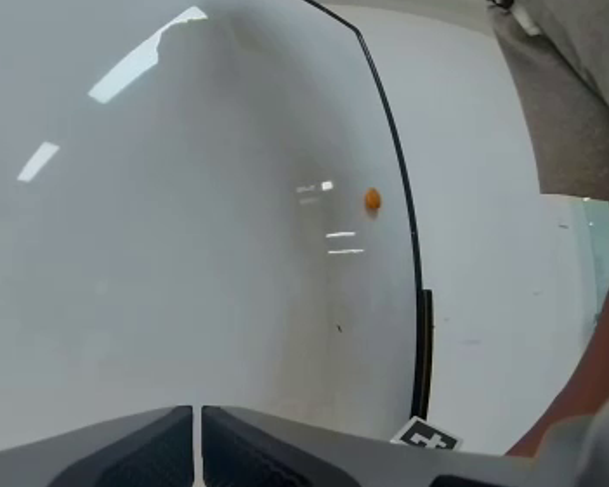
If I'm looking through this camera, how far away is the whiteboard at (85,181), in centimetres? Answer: 15 cm
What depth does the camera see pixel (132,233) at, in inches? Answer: 7 in
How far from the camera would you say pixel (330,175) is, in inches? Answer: 13 in
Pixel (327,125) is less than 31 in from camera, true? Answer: Yes
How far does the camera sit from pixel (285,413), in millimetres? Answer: 241 mm
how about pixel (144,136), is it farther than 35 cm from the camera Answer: No
